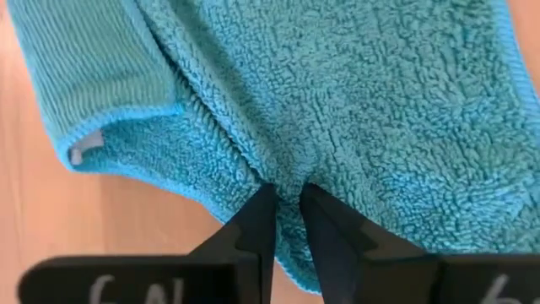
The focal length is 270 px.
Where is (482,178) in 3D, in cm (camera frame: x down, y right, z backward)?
(1.1, 8.1, -10.2)

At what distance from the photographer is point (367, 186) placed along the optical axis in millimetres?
108

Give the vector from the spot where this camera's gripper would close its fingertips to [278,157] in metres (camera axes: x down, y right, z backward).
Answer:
(-0.016, -0.007, -0.002)

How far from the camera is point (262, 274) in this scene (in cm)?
6.6

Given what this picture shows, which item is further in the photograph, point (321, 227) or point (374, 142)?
point (374, 142)

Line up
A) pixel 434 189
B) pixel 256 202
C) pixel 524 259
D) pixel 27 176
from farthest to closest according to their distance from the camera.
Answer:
1. pixel 27 176
2. pixel 434 189
3. pixel 256 202
4. pixel 524 259

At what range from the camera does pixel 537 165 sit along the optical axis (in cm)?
10.0

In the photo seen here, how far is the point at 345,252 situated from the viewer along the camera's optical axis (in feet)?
0.226

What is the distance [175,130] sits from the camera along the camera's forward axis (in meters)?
0.114

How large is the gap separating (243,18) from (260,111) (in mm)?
41

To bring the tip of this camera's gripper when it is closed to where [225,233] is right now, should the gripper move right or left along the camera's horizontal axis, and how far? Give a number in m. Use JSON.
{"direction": "left", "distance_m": 0.021}

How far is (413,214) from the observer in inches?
4.20

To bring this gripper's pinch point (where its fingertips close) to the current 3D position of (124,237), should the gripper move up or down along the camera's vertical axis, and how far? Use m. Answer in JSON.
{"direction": "down", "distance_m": 0.019}

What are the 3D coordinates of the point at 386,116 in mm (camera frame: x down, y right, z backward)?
(-13, 47, -109)

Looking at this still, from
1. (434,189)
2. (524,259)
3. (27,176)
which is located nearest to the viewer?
(524,259)

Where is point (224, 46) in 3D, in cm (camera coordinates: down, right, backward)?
(-4.5, -1.9, -11.8)

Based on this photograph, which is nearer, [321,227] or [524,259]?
[524,259]

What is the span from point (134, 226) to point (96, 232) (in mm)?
19

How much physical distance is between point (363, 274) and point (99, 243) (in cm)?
11.4

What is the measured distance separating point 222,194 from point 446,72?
0.100 meters

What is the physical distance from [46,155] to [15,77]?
0.042m

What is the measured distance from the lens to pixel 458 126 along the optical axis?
0.105m

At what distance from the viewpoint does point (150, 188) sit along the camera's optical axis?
0.117m

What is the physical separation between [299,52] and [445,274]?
96mm

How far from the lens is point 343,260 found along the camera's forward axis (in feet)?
0.229

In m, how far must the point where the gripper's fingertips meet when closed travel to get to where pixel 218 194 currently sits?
0.030
